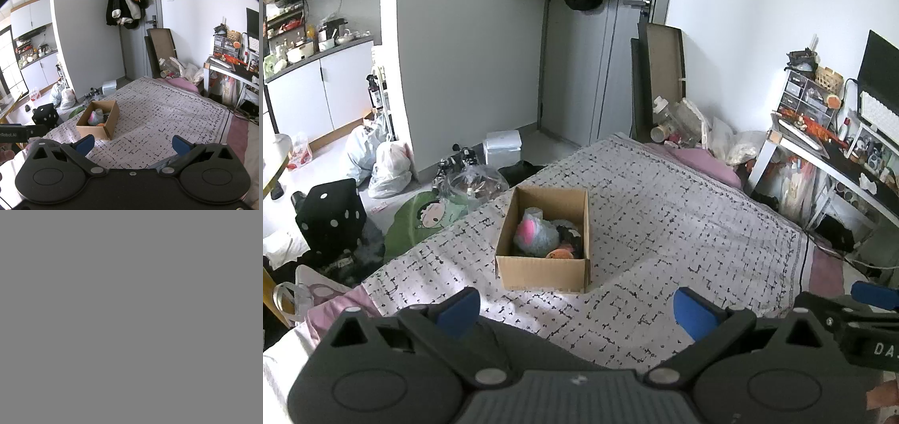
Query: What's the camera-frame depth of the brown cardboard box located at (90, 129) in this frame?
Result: About 20.1in from the camera.
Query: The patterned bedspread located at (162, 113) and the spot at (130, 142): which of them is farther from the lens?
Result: Farther: the patterned bedspread located at (162, 113)
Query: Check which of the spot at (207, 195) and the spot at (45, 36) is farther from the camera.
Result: the spot at (45, 36)
